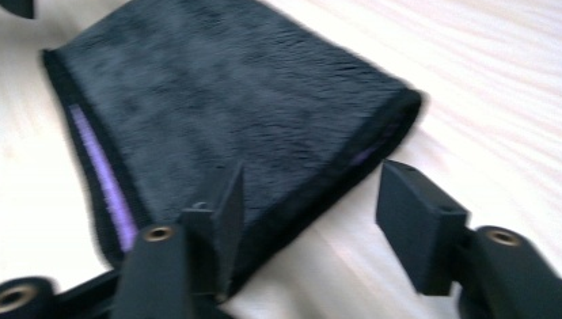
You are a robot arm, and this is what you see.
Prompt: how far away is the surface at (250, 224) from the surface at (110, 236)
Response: 6.7 cm

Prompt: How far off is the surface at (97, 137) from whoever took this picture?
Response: 16.5 cm

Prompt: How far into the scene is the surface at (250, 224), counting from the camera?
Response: 12.1 cm

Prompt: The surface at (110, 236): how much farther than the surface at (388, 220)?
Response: 4.4 cm

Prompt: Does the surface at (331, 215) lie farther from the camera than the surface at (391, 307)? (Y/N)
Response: Y

